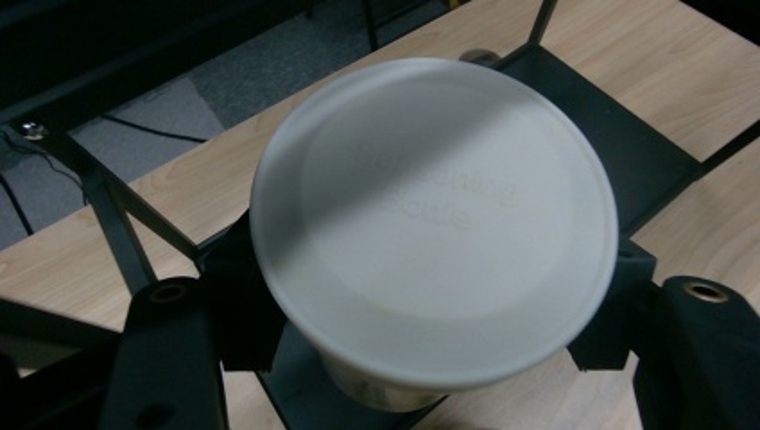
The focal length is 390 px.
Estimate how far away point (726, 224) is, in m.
0.328
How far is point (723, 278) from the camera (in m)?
0.307
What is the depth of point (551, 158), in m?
0.079
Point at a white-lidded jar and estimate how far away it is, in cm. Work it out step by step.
Position in the image: (434, 215)
Opposite edges: (279, 300), (588, 145)
Size in the image = √((588 − 279)² + (300 − 145)²) = 346 px
True size ≈ 6.9 cm
Distance from the camera = focal length × true size / size in the image = 390 × 6.9 / 346 = 7.8 cm
